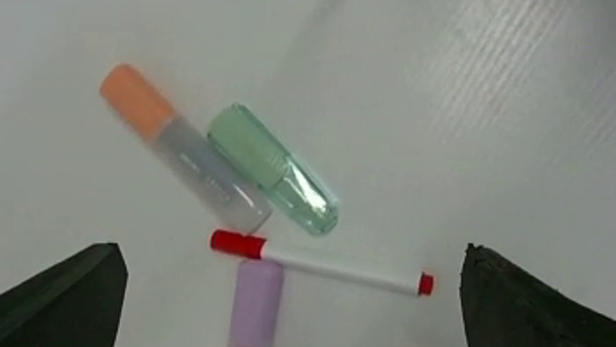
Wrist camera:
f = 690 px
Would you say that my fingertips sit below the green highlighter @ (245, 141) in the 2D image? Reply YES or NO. YES.
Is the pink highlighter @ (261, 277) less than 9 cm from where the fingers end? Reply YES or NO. NO.
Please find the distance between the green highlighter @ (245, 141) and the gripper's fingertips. Approximately 22.5 cm.
